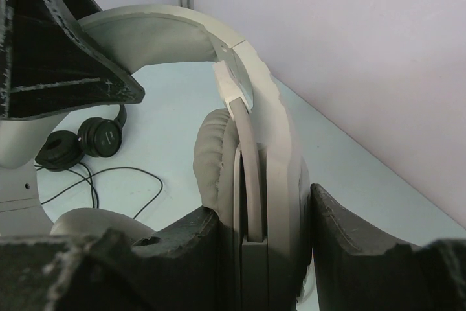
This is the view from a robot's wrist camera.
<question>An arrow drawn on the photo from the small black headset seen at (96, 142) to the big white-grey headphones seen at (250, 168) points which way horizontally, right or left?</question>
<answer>right</answer>
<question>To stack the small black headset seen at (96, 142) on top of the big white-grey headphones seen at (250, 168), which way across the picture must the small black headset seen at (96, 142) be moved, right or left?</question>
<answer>right</answer>
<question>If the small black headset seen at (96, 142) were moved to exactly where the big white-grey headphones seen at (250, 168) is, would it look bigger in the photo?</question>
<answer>yes</answer>
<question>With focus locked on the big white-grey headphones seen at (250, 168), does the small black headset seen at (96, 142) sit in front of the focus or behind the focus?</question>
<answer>behind the focus</answer>
